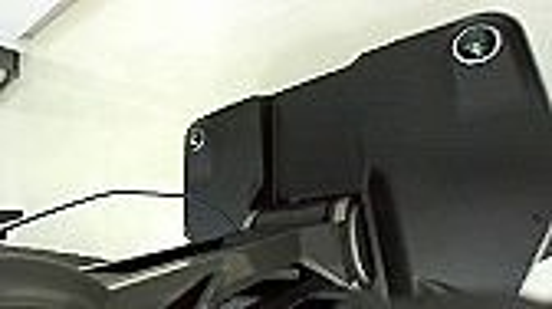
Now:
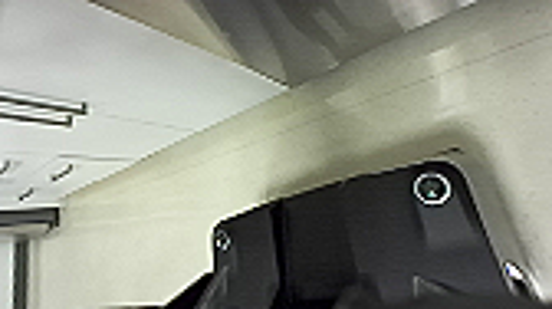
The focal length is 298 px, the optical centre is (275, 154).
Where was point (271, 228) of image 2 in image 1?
[257, 120]
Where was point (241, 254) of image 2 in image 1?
[219, 153]
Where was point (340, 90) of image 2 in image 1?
out of view
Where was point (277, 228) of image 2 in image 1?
[265, 122]
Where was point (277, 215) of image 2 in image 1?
[266, 108]
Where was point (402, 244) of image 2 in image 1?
[426, 117]
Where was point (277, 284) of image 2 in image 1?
[261, 181]
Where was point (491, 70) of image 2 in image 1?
out of view
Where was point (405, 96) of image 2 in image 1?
out of view
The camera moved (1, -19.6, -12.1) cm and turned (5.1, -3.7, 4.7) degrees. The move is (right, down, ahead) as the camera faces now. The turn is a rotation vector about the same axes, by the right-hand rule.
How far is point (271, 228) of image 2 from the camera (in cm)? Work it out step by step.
In image 1: (257, 120)
Lens distortion: small
With the camera's turn undone = (257, 120) rotated by (-5.1, 3.7, -4.7) degrees = (275, 147)
Disparity in y = 147 - 228 = -81 px
Pixels from centre = 147 - 154 = -7 px
Depth = (focal length × move down - pixels from centre × move ahead) / disparity = (298 × (-19.6) - (-7) × (-12.1)) / (-81) = (-5840.8 - 84.7) / (-81) = -5925.5 / (-81) = 73.2 cm
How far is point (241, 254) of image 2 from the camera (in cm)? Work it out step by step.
In image 1: (219, 153)
Lens distortion: small
With the camera's turn undone = (219, 153) rotated by (-5.1, 3.7, -4.7) degrees = (240, 183)
Disparity in y = 183 - 254 = -71 px
Pixels from centre = 183 - 154 = 29 px
Depth = (focal length × move down - pixels from centre × move ahead) / disparity = (298 × (-19.6) - 29 × (-12.1)) / (-71) = (-5840.8 - (-350.9)) / (-71) = -5489.9 / (-71) = 77.3 cm
